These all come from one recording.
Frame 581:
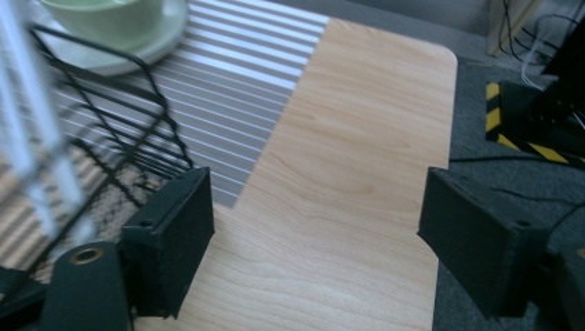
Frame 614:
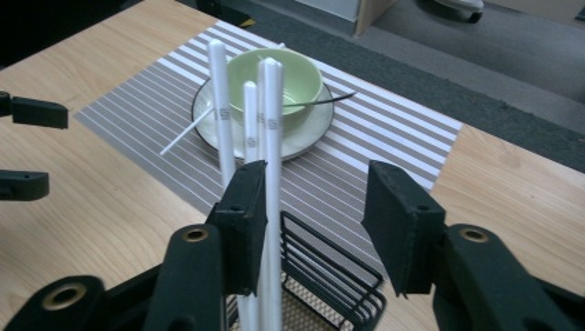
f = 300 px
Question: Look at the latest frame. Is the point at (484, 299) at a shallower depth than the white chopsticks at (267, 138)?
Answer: Yes

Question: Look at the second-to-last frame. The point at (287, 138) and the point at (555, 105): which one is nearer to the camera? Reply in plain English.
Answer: The point at (287, 138) is the nearer one.

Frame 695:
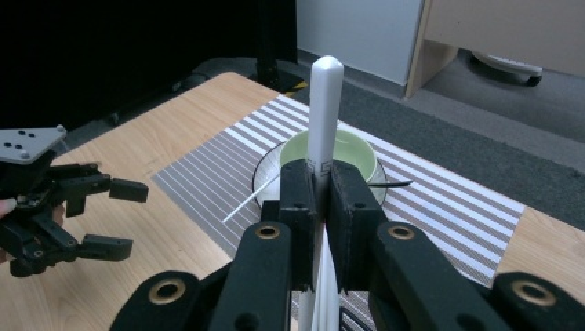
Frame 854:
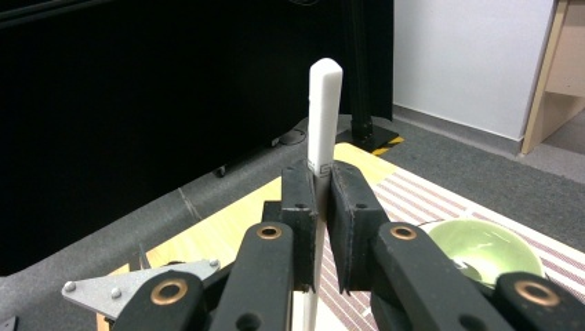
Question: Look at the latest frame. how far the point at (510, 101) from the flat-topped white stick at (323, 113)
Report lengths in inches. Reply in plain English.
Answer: Best guess: 63.5 inches.

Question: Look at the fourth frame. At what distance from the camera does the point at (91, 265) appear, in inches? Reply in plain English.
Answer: Around 57.8 inches.

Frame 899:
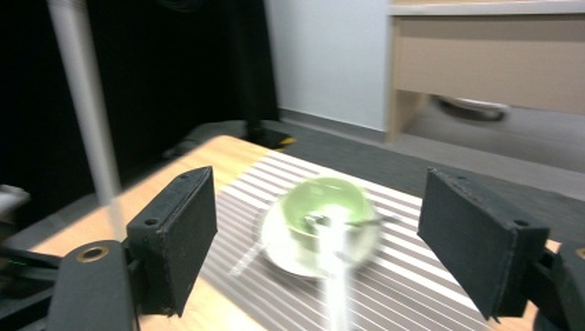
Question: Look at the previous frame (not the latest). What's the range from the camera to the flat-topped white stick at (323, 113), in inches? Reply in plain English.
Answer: The camera is 3.4 inches from the flat-topped white stick at (323, 113).

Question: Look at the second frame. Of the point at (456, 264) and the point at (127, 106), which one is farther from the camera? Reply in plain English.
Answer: That would be the point at (127, 106).

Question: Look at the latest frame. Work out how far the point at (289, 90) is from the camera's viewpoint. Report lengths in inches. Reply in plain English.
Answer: I'd estimate 77.5 inches.

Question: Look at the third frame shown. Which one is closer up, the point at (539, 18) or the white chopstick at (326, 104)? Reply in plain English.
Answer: That's the white chopstick at (326, 104).

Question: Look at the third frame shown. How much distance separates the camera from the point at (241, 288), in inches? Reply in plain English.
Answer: Around 2.1 inches.

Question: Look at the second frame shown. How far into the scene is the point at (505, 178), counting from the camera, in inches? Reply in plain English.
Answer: It's about 14.1 inches away.

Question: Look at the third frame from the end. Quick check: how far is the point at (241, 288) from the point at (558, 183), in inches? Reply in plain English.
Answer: Roughly 58.3 inches.

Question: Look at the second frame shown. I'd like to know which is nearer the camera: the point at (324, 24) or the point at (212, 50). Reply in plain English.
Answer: The point at (212, 50), it seems.

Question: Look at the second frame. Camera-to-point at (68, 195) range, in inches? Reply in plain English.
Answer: It's 13.4 inches away.

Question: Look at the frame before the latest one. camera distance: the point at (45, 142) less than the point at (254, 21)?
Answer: Yes

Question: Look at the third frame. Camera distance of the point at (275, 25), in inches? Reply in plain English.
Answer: I'd say 61.6 inches.

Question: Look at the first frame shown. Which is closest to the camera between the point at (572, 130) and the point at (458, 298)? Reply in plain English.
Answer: Going with the point at (458, 298).

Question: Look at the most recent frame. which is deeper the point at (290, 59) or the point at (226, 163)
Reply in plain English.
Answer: Looks like the point at (290, 59).

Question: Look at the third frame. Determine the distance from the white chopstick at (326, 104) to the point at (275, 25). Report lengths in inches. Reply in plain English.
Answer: Roughly 64.7 inches.

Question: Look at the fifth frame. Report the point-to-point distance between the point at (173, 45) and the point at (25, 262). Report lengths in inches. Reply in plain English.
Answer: Straight line: 61.1 inches.

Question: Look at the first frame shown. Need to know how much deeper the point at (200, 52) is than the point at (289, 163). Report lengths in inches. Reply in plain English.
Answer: By about 3.0 inches.

